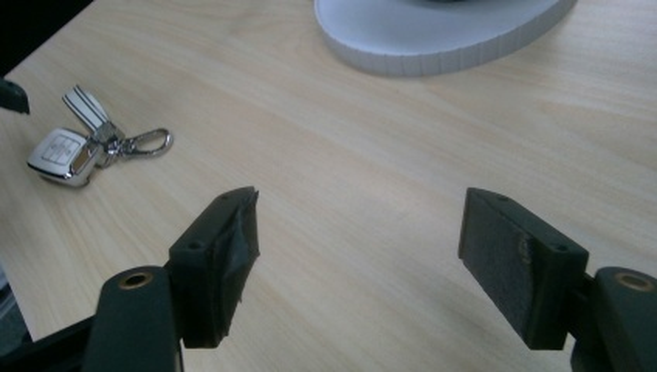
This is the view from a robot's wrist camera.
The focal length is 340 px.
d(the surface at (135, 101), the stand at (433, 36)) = 238 millimeters
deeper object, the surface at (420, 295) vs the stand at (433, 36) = the stand at (433, 36)
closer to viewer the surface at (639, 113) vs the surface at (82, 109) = the surface at (639, 113)
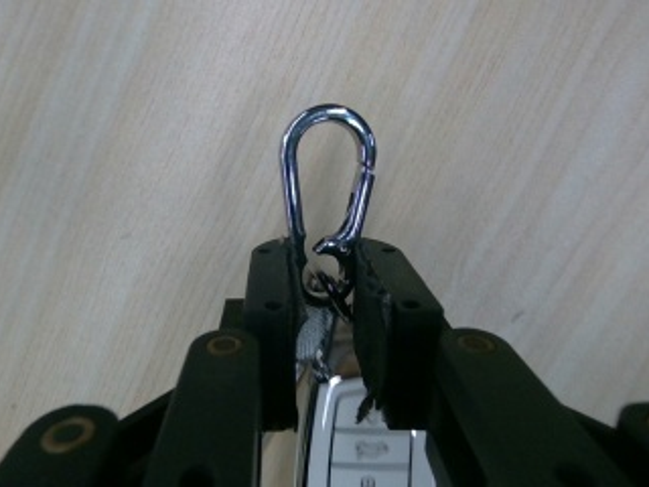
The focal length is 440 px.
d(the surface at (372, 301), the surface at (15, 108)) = 120 millimeters
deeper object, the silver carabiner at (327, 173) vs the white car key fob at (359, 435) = the silver carabiner
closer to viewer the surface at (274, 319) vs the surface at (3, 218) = the surface at (274, 319)
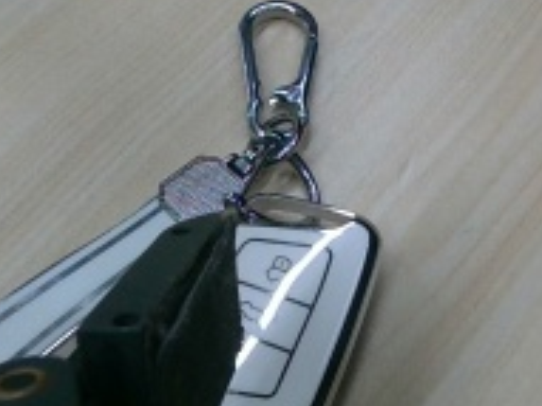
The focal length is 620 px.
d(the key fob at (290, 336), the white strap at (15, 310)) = 57 millimeters
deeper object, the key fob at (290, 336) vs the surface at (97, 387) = the key fob at (290, 336)
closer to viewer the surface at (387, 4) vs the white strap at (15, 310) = the white strap at (15, 310)
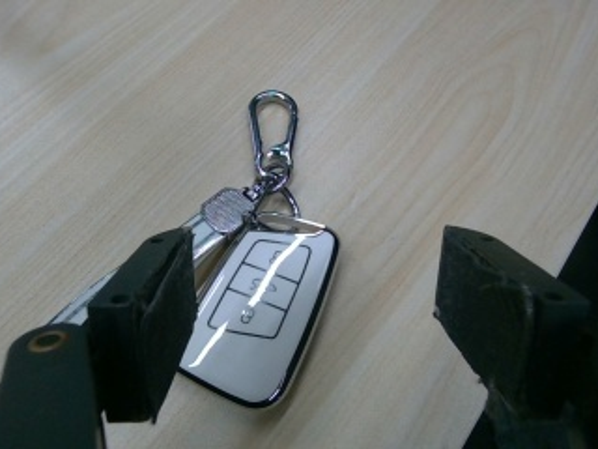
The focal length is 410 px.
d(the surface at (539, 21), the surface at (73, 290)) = 254 millimeters
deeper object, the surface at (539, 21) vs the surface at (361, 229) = the surface at (539, 21)
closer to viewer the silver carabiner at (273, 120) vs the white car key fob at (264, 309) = the white car key fob
